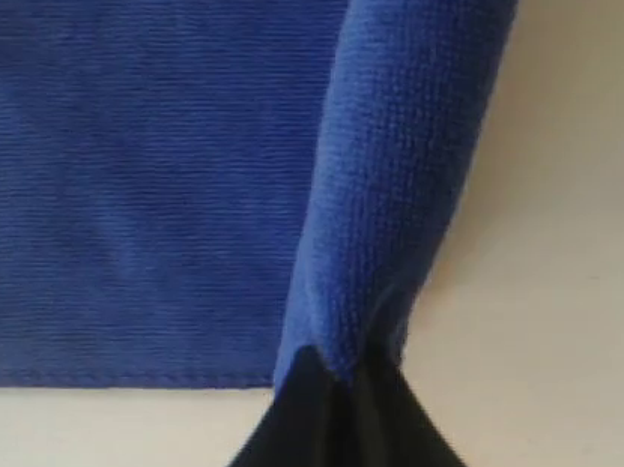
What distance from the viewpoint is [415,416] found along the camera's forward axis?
9.3 cm

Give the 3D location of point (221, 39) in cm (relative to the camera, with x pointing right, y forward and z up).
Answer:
(-2.1, 17.4, 4.6)

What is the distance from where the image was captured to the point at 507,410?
17.3 centimetres

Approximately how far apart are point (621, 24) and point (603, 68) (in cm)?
1.0

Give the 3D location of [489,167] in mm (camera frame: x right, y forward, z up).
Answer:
(41, 169, 15)

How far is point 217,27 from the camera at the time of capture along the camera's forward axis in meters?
0.17

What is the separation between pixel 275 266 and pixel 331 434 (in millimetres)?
84

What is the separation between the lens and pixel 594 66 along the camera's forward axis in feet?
0.54

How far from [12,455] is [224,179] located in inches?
3.41

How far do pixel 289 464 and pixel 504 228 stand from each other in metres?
0.10

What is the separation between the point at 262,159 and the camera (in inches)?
6.85

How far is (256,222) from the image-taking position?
174 mm

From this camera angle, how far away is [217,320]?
0.18 meters

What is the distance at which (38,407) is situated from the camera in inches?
7.36

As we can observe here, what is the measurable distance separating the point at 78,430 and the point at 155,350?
0.03m

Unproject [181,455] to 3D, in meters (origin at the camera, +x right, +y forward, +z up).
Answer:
(-0.031, 0.183, -0.054)

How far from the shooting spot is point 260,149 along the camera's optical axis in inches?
6.85

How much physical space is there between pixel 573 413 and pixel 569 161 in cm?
5.8
